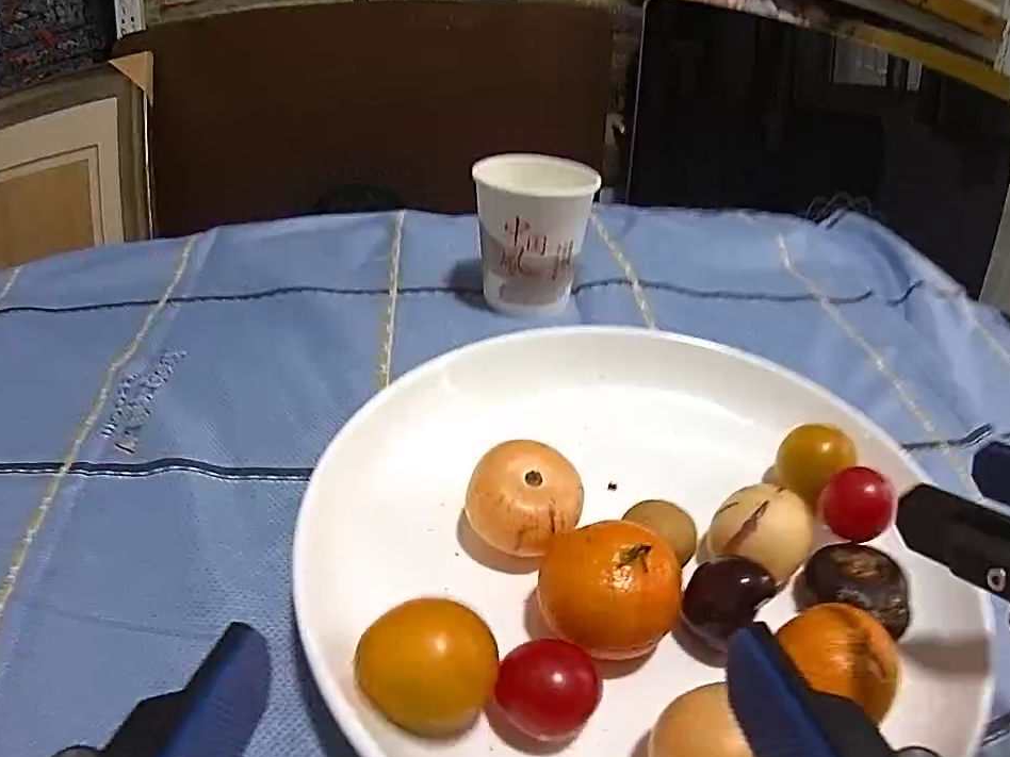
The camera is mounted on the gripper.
With two side-by-side cameras at this spot, which would have the bigger pixel offset between views: the paper cup seen at column 533, row 202 or the orange fruit seen at column 609, row 582?
1. the orange fruit
2. the paper cup
=> 1
If the photo were rotated 90 degrees clockwise, which would be further right: the paper cup seen at column 533, row 202 or the orange fruit seen at column 609, row 582?
1. the orange fruit
2. the paper cup
=> 2
